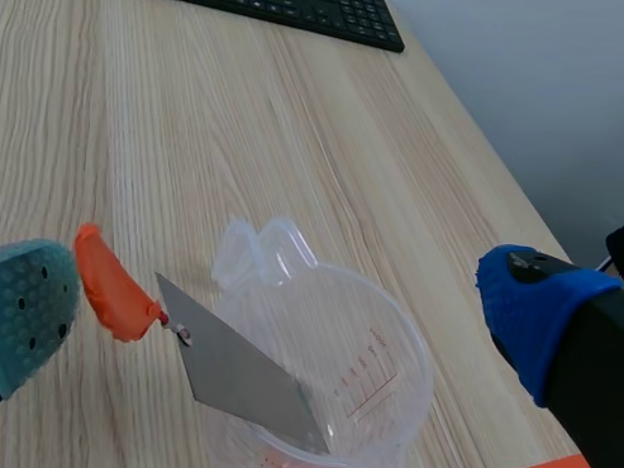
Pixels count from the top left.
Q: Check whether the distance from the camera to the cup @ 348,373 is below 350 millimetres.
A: Yes.
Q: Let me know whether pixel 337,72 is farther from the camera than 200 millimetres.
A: Yes.
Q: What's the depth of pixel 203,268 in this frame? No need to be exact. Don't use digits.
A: Three hundred eleven millimetres.
